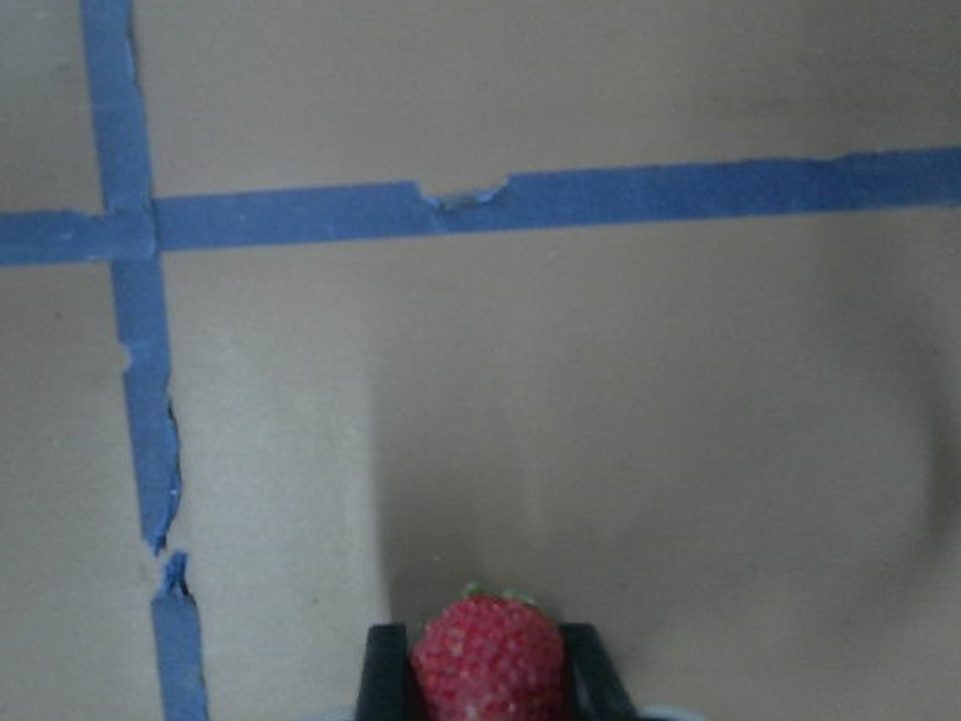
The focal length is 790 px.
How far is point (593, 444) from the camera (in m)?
0.149
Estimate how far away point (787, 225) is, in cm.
14.0
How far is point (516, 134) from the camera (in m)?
0.141
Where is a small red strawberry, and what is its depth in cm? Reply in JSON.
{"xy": [493, 720], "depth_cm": 12.8}
